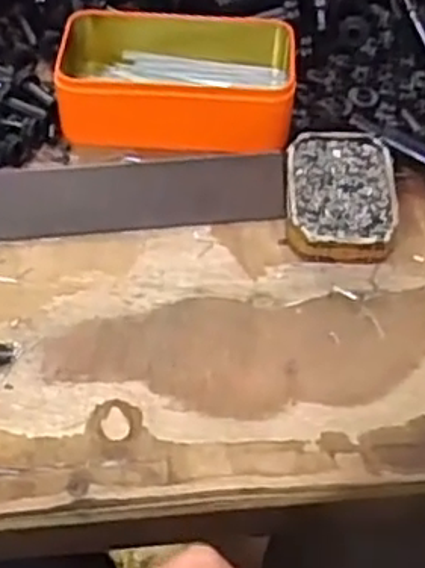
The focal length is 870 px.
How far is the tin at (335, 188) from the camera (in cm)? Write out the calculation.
Edge pixels: (341, 131), (341, 261)
True size ≈ 7.5 cm
Apparent size = 261 - 131 = 130 px
Depth = focal length × true size / apparent size = 870 × 7.5 / 130 = 50.2 cm
